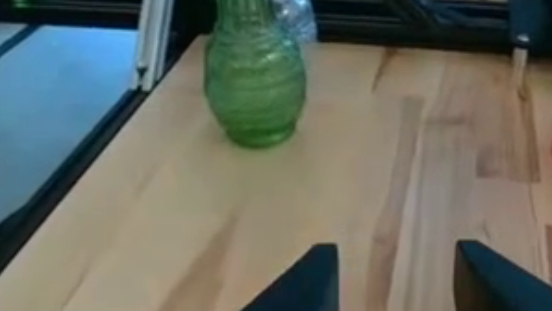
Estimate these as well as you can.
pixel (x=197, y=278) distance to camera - 35.5 centimetres
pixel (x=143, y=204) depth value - 41.2 centimetres
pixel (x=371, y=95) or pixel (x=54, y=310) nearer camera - Pixel (x=54, y=310)
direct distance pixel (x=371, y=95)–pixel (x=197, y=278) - 22.7 centimetres
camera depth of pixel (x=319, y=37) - 58.1 centimetres
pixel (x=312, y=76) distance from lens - 53.0 centimetres
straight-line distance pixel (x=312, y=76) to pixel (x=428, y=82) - 10.2 centimetres
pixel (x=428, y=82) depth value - 50.7 centimetres
